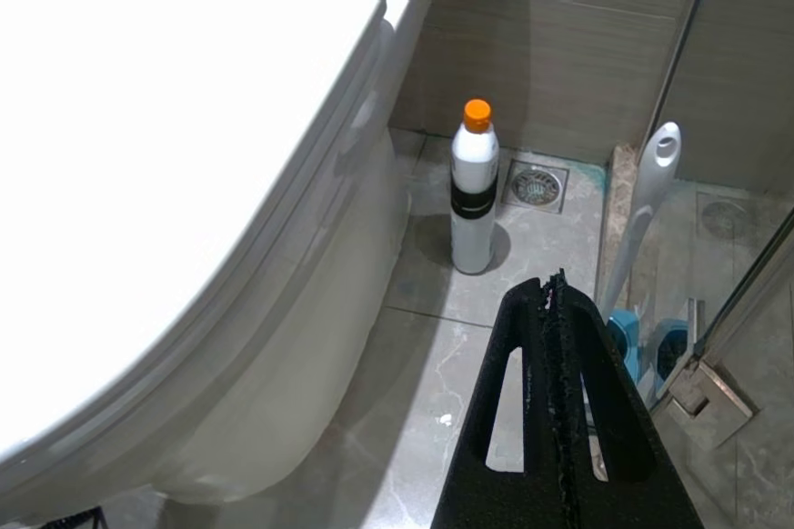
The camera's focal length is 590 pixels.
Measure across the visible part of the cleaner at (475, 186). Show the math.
Physical size: about 5.8 cm
Edges: (452, 186), (497, 187)
Apparent size = sqrt((497 - 452)^2 + (187 - 186)^2) = 45 px
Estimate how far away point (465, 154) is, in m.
0.683
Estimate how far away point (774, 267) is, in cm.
34.6
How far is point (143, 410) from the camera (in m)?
0.343
